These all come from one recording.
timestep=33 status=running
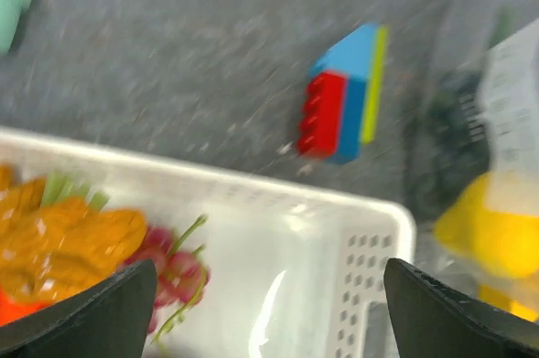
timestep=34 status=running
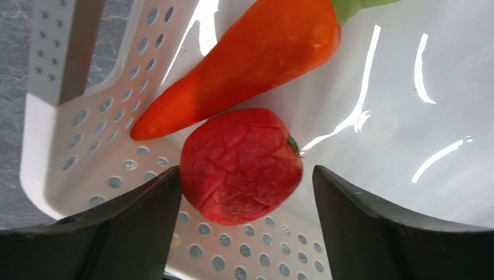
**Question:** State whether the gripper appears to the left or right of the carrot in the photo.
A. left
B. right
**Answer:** A

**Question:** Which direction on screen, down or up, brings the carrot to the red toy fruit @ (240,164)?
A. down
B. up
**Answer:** A

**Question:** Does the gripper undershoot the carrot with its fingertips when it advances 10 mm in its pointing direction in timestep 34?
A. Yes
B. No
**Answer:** A

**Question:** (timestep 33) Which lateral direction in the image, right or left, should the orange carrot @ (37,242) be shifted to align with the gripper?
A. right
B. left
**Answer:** A

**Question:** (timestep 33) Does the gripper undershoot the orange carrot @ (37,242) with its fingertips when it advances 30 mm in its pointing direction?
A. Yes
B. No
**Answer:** A

